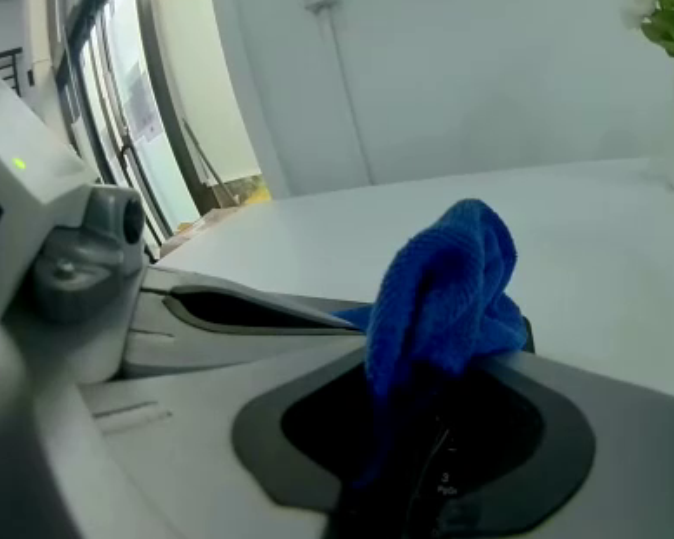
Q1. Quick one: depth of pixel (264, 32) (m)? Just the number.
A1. 0.569

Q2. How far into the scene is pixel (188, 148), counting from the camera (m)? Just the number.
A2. 1.465

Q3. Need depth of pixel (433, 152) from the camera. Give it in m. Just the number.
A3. 0.569

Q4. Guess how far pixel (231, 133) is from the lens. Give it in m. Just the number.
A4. 1.274

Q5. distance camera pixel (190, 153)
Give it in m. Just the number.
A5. 1.480

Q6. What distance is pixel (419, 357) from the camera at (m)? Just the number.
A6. 0.081

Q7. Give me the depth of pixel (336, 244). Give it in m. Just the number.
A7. 0.389

